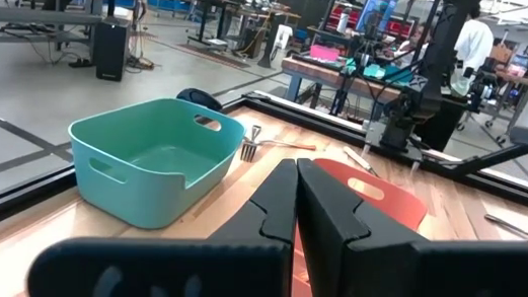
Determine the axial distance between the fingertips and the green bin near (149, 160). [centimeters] 32.2 centimeters.
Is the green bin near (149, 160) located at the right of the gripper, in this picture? No.
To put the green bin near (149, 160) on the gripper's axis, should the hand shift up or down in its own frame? Down.
